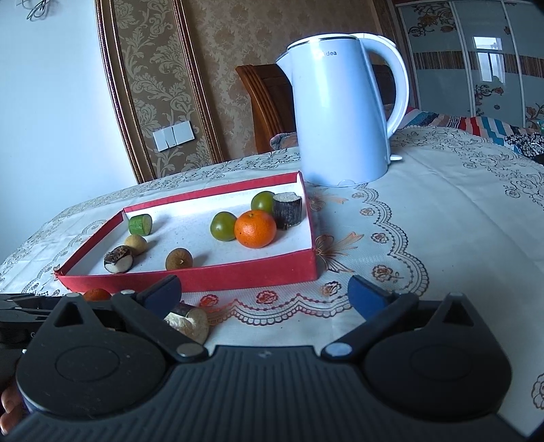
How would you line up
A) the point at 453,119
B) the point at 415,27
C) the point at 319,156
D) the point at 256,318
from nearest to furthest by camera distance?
the point at 256,318
the point at 319,156
the point at 453,119
the point at 415,27

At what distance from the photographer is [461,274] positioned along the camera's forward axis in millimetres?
156

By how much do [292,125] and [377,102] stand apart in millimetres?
970

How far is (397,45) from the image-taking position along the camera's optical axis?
2166 millimetres

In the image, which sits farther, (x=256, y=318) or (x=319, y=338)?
(x=256, y=318)

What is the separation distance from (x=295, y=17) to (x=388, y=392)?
1.85 m

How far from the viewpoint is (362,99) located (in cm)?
32.1

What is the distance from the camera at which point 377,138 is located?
1.135 feet

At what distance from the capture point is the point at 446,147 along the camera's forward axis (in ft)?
1.39

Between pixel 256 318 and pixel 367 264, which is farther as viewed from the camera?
pixel 367 264

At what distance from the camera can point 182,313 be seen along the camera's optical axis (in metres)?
0.16

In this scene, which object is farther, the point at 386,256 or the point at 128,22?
the point at 128,22

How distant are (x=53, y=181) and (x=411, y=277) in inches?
48.67

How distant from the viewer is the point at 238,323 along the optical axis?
18.1cm

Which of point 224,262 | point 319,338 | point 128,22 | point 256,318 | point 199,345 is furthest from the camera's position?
point 128,22

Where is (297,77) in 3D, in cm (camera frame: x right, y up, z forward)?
(5.1, 21.1, 34.4)

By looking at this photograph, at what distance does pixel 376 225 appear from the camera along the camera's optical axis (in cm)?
25.1

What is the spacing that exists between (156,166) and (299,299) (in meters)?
0.98

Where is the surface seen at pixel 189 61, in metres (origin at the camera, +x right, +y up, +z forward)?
(-0.338, 0.692, 0.958)

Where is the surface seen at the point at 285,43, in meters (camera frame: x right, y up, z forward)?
(0.131, 1.057, 1.299)

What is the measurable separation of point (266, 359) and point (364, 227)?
227 mm

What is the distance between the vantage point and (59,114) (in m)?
0.74

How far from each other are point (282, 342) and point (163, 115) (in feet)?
3.43
